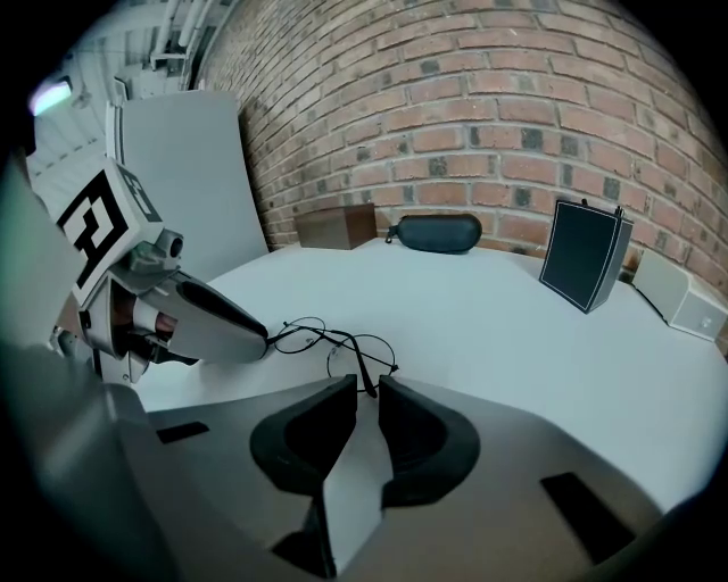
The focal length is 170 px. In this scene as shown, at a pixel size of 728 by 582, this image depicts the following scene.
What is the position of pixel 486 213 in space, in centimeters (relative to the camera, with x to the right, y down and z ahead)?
(24.9, -16.7, 29.8)

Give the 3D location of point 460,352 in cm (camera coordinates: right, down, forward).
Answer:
(7.7, 5.0, 12.8)

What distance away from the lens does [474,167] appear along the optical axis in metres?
0.266

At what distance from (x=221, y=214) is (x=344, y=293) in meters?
0.713

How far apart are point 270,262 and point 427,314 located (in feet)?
1.393

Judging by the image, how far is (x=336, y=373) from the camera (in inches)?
5.12

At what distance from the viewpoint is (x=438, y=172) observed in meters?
0.310

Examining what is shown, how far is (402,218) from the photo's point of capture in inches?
13.25

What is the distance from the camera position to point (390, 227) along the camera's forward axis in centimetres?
35.7

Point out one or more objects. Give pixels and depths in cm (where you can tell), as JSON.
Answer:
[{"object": "black glasses case", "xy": [438, 234]}, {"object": "black upright box", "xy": [584, 257]}, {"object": "brown wooden box", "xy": [334, 224], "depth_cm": 38.0}]

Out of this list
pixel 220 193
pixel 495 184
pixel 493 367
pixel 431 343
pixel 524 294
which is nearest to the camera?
pixel 493 367

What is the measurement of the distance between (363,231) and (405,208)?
4.70 inches

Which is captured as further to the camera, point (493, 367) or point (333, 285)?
point (333, 285)

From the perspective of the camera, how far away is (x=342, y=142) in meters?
0.380

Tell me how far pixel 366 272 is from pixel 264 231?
852mm

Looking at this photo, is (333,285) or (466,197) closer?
(333,285)

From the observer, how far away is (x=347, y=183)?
0.443 meters

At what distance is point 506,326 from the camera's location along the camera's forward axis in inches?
5.49
